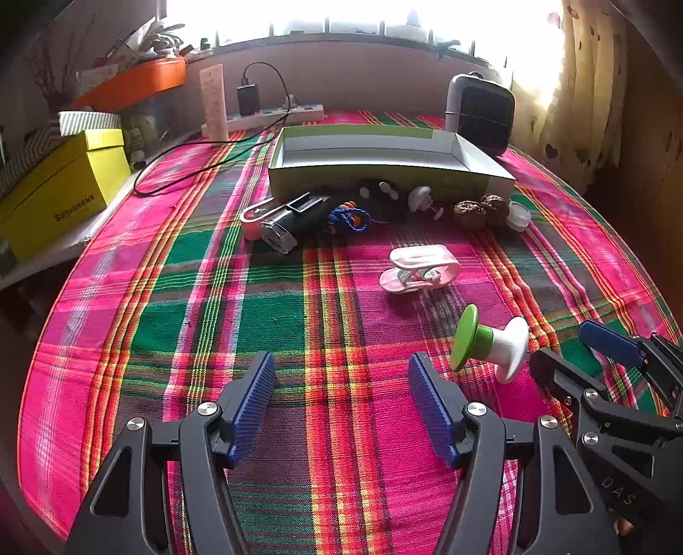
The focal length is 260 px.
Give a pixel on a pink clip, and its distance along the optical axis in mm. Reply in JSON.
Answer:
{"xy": [421, 270], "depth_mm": 141}

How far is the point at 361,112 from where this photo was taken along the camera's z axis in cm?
52.1

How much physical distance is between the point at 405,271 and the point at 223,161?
27.5 cm

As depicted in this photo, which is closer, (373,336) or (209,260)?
(373,336)

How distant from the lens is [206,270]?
0.17m

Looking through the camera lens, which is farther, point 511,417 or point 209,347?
point 209,347

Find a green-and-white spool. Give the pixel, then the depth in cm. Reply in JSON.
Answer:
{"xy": [491, 346], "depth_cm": 10.3}

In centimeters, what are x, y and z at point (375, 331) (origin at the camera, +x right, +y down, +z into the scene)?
(1.8, 2.2, 13.7)

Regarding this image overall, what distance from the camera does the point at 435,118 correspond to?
540 millimetres

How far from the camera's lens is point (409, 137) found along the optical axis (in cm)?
30.7

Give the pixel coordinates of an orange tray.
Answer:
[136, 83]

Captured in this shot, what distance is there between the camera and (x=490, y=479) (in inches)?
1.72

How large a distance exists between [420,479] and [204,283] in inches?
6.60

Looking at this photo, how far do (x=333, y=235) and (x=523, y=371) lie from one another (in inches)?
6.15

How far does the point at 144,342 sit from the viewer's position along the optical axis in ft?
0.41

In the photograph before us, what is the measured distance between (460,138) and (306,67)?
0.45 meters

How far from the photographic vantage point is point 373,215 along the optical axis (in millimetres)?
195

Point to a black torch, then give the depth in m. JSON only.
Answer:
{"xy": [290, 218], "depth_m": 0.171}

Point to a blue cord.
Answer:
(348, 218)

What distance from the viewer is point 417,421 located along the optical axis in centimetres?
10.5

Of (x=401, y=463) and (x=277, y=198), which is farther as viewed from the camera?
(x=277, y=198)

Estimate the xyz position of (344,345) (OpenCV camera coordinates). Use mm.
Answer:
(1, 28, 132)

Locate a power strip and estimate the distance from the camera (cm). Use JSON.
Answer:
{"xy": [272, 115], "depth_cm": 42.0}
